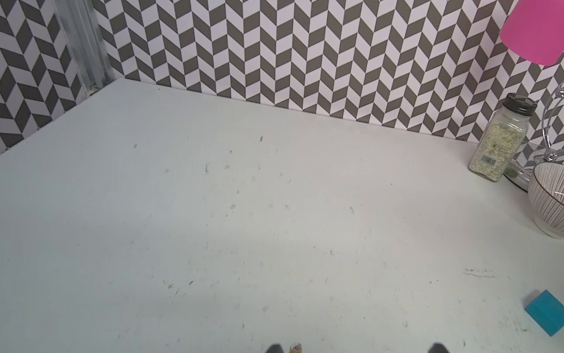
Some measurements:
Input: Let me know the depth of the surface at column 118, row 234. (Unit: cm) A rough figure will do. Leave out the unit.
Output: 31
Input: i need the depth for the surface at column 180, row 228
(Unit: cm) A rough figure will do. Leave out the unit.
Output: 31
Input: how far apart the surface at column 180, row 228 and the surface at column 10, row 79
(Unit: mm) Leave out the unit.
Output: 322
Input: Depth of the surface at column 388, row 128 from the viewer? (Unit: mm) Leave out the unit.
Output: 503
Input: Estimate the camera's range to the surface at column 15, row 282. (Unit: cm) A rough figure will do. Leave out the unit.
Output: 27
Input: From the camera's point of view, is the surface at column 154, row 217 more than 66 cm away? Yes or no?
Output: No.
